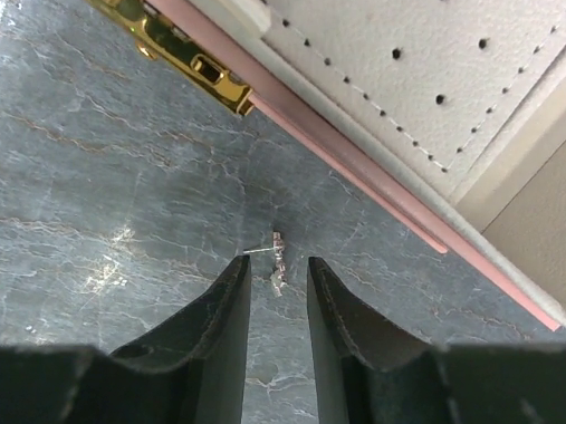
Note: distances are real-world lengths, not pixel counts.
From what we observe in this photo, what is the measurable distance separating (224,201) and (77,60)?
0.065 m

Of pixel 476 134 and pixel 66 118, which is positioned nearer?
pixel 476 134

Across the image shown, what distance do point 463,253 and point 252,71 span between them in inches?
2.26

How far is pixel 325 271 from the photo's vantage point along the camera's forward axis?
0.128 meters

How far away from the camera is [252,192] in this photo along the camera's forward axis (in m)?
0.159

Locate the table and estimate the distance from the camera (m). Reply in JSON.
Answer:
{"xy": [64, 181], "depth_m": 0.141}

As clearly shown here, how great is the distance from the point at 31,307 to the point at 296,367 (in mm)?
110

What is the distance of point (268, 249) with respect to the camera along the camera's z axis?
0.556 ft

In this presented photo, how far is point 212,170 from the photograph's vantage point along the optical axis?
0.152 meters

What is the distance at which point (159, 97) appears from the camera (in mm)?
138

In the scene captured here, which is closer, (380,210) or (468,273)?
(380,210)

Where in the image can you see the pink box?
(353, 176)

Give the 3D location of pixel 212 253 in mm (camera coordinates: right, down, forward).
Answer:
(-26, 16, 164)

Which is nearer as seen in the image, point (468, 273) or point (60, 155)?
point (60, 155)

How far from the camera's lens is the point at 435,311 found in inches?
8.09

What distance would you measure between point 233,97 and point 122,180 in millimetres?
89

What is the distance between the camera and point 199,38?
0.202 ft

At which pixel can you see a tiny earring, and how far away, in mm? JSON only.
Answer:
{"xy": [278, 254], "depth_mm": 171}

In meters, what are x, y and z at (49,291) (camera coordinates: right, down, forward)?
(-0.082, 0.028, 0.154)

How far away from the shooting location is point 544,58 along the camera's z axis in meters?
0.078
